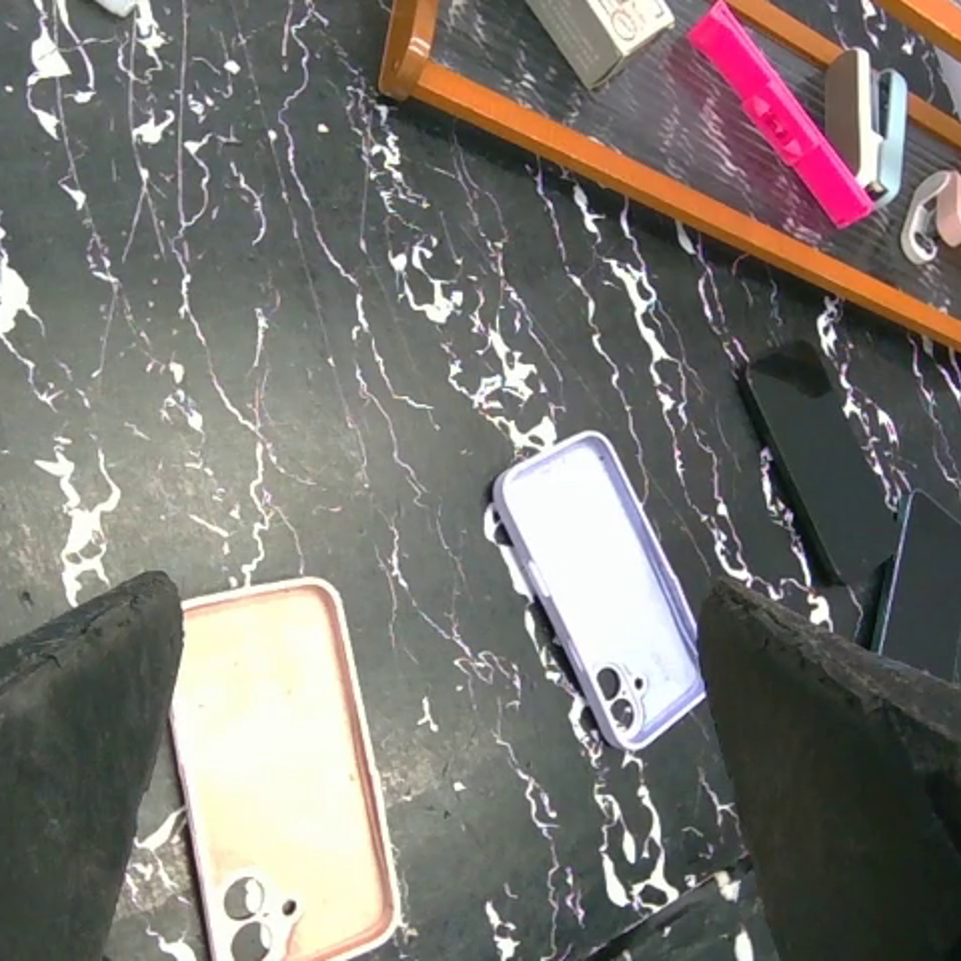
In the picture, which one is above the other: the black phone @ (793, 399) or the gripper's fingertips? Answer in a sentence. The black phone @ (793, 399) appears above the gripper's fingertips in the picture.
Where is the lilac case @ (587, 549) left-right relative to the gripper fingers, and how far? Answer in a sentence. It comes to 7.1 cm right.
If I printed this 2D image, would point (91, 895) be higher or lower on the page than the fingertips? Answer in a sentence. Point (91, 895) is lower in the 2D image.
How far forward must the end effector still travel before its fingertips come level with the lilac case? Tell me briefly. About 17.5 cm, forward only.
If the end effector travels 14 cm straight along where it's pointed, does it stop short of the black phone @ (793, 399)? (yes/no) yes
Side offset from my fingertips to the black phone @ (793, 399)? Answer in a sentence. My estimate is 21.4 cm right.
